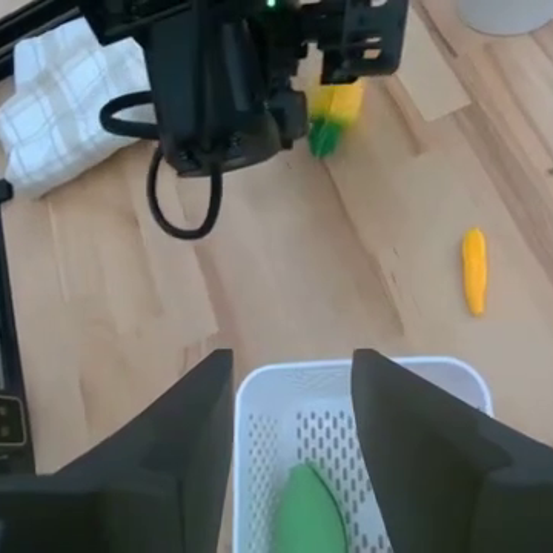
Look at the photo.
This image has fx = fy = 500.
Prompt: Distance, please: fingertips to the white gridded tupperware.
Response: 29.2 cm from the fingertips.

